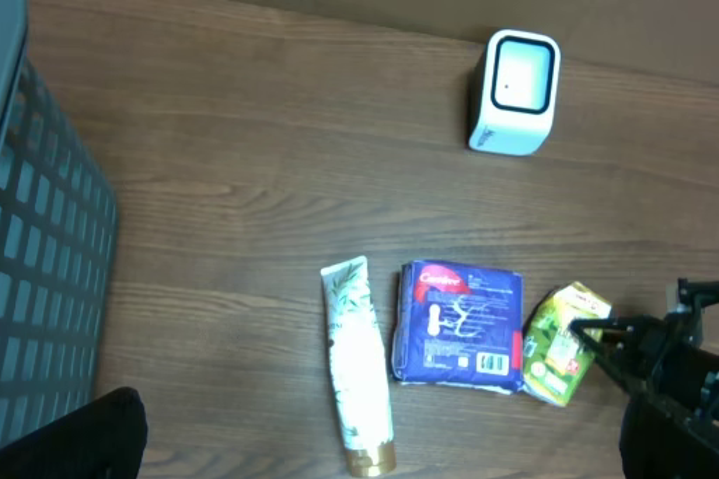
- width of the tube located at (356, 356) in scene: 5.2 cm
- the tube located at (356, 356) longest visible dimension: 21.1 cm
